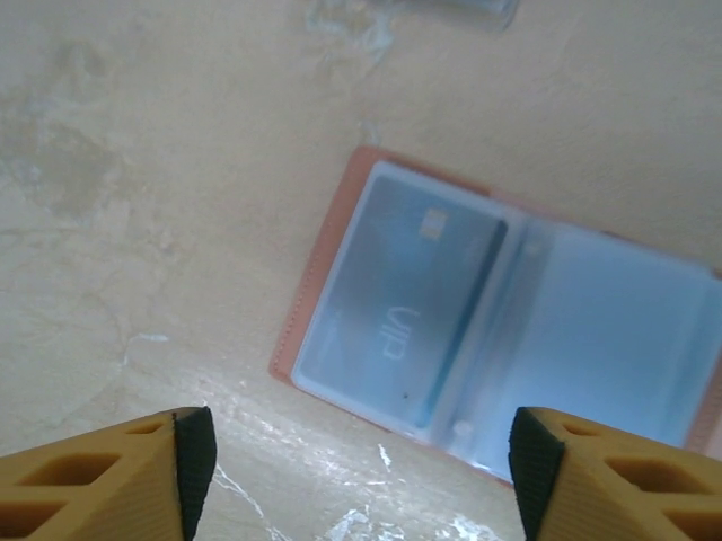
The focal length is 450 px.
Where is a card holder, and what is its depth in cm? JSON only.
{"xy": [455, 307], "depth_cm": 16.9}
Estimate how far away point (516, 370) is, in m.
0.16
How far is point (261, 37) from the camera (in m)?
0.20
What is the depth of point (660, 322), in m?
0.15
